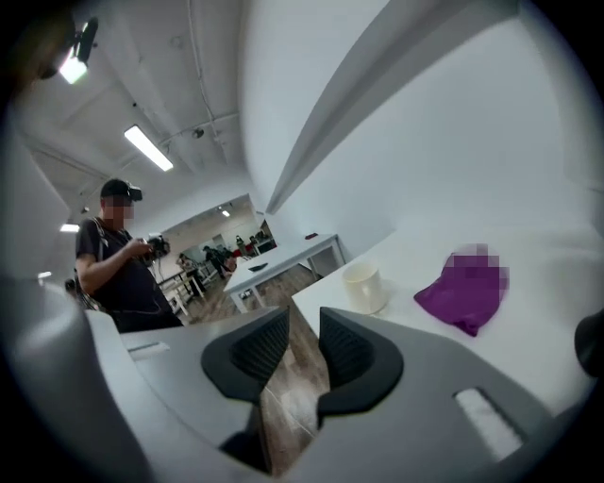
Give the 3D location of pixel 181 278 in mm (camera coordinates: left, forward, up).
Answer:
(4123, 3806, -1397)

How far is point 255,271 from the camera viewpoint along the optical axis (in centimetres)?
110.0

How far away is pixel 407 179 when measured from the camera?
19.29 inches

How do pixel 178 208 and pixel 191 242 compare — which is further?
pixel 191 242

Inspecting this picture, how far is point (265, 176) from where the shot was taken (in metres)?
1.866

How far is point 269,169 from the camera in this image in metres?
1.570

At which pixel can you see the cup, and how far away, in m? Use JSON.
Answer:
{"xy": [364, 287], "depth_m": 0.251}

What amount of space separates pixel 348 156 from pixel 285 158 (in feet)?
1.849

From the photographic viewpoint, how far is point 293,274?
8.872 feet

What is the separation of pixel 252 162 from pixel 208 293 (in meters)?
3.930

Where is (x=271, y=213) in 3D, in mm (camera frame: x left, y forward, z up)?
(775, 3251, 552)

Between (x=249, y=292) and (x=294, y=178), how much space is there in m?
2.296

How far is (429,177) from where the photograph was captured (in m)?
0.402

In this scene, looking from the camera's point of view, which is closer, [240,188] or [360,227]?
[360,227]

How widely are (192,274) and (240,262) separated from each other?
2.740 meters

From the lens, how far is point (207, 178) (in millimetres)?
2956

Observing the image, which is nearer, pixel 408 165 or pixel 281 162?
pixel 408 165

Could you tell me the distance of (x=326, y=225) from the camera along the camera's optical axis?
130.9 centimetres
